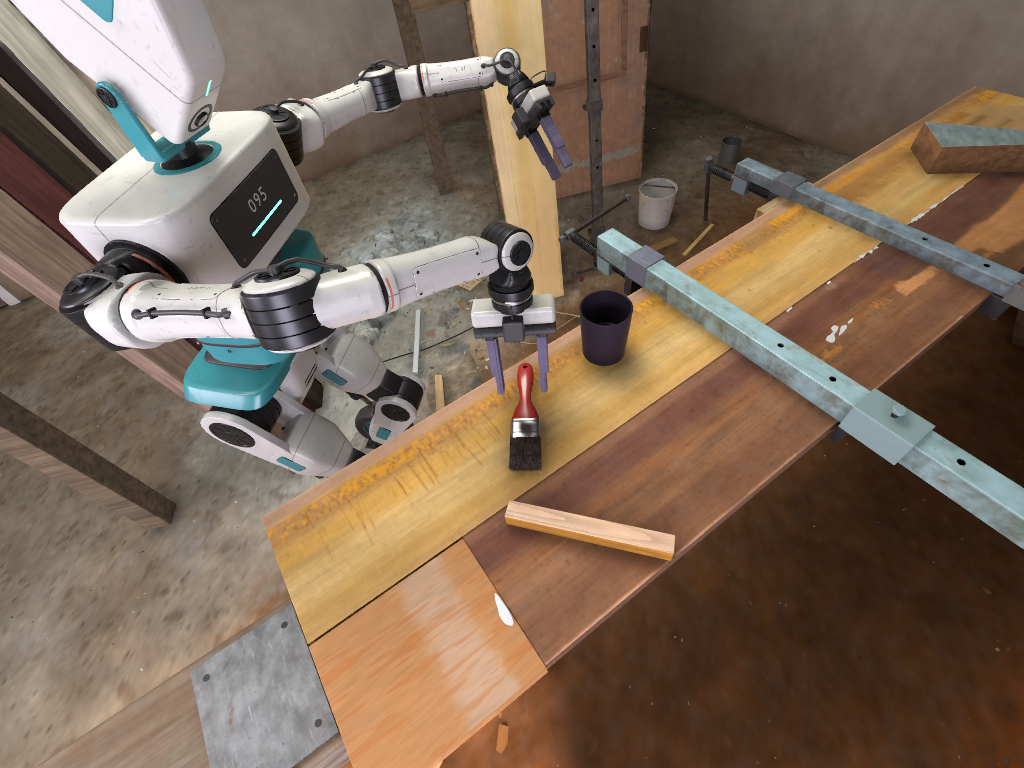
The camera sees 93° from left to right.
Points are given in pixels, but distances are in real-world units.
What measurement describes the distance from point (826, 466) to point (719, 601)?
59.2 cm

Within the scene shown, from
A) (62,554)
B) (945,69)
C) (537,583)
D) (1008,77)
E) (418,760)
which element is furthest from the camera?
(945,69)

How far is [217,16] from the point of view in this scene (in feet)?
7.840

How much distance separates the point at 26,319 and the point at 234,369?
246.9 centimetres

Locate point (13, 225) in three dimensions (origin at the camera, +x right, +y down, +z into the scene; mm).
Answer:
(-1039, -330, 1012)

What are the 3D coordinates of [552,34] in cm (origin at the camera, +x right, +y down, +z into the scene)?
(17.9, -154.1, 213.9)

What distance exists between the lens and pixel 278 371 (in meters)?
1.041

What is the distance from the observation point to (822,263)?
1004 millimetres

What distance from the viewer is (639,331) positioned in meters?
0.945

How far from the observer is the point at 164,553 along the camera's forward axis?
164.2 centimetres

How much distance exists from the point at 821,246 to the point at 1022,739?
1.232 meters

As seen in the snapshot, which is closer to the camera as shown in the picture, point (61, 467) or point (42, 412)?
point (61, 467)

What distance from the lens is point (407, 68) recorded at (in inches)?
43.89

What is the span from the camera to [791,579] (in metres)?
1.379

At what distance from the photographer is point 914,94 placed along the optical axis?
2.249m

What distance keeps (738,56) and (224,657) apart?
3.584m

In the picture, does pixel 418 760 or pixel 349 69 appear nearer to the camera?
pixel 418 760

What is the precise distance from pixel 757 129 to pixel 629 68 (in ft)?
3.516

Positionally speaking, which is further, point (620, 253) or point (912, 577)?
point (912, 577)

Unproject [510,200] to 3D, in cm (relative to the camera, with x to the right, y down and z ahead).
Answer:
(-0.6, -70.8, 187.1)

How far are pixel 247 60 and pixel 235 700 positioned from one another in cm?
302.7

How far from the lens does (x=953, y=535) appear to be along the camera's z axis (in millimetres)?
1402

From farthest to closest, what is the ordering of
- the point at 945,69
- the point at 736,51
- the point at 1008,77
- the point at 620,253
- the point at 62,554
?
the point at 736,51 > the point at 945,69 > the point at 1008,77 > the point at 62,554 > the point at 620,253
